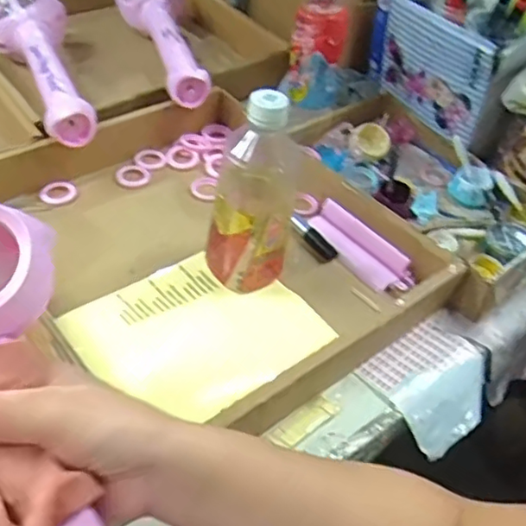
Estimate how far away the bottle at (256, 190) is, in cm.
51.7
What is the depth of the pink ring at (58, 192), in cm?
64.4
